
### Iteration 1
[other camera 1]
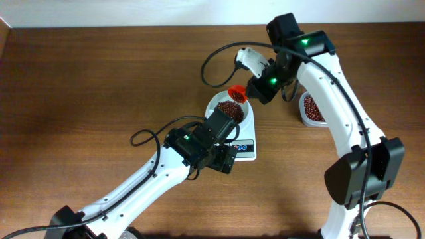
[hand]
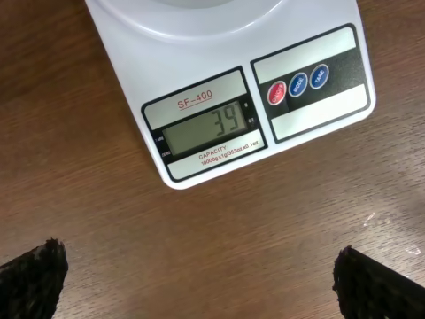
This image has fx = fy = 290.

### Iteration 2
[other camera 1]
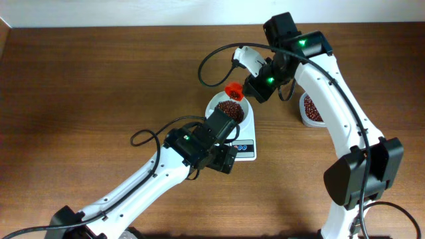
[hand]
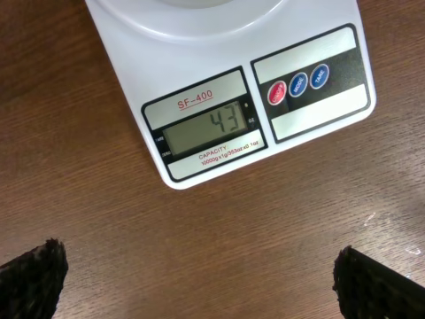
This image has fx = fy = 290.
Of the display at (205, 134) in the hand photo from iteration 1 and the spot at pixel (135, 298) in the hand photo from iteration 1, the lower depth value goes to the display at (205, 134) in the hand photo from iteration 1.
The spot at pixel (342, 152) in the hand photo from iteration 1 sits 213 mm from the camera.
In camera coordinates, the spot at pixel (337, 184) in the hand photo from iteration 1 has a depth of 216 mm.
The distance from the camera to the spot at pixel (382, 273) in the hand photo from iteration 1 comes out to 78 mm.
